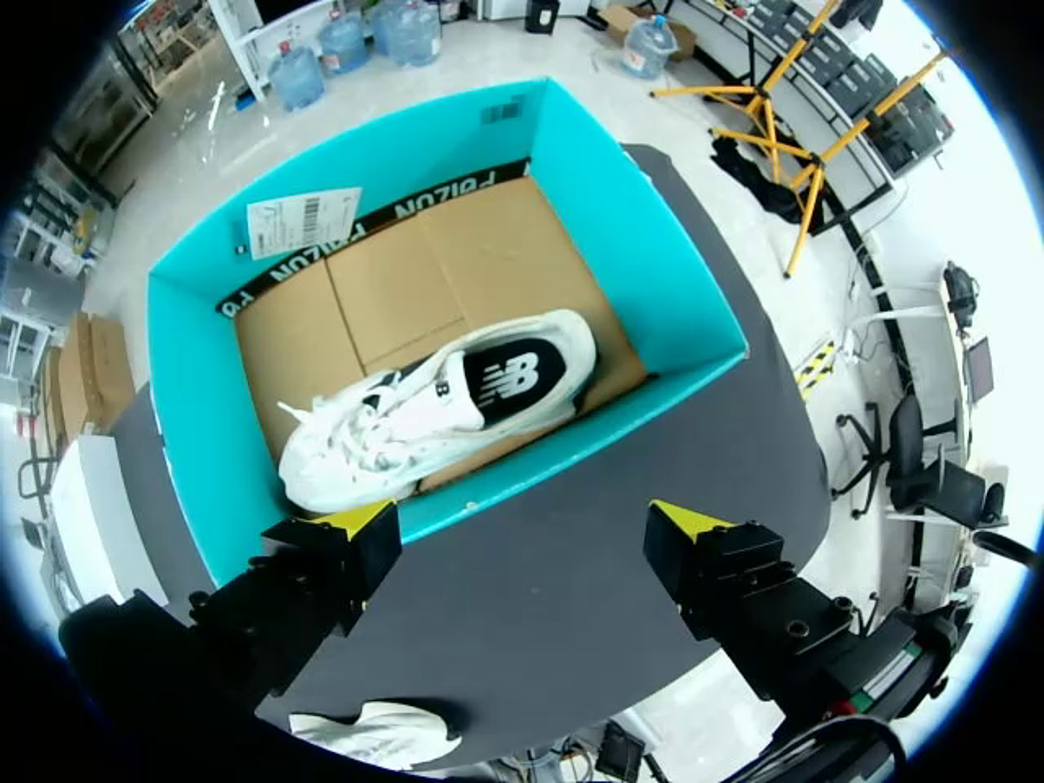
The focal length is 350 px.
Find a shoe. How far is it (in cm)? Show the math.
Pixel: (364, 447)
Edge pixels: (420, 363), (456, 461)
Apparent span = √((456 − 420)² + (461 − 363)²) = 104 px
Physical span ≈ 7.3 cm
Distance from the camera = focal length × physical span / apparent span = 350 × 7.3 / 104 = 24.6 cm
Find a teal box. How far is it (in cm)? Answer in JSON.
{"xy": [658, 284], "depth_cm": 25.5}
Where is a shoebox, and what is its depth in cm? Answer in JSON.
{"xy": [516, 212], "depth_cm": 34.9}
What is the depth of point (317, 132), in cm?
115.8
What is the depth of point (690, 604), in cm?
7.2
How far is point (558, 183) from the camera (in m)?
0.31
